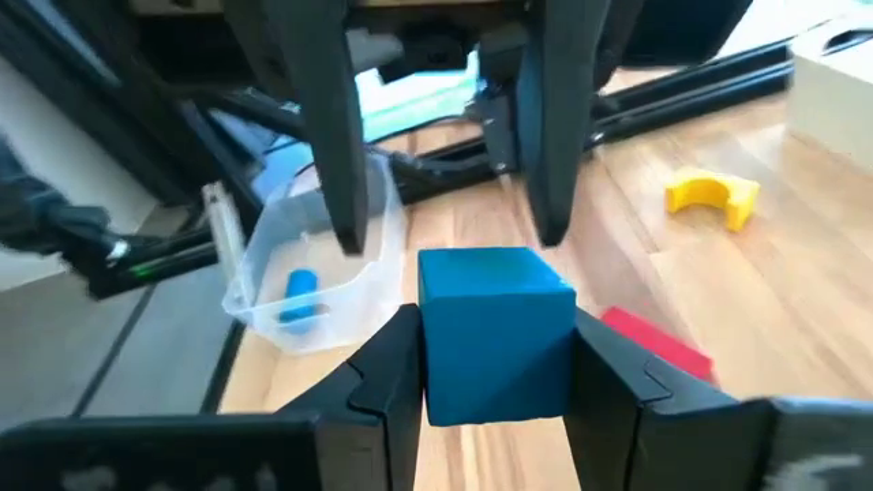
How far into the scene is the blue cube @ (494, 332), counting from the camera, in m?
0.087 m
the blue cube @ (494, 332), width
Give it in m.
0.030 m
